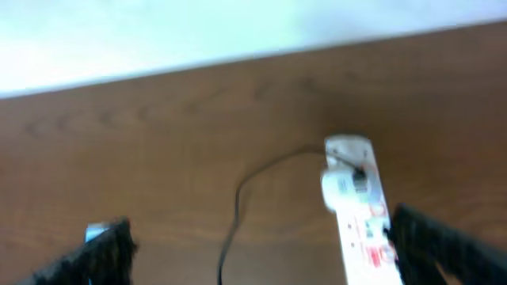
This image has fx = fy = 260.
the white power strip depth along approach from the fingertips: 18 cm
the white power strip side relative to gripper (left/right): Right
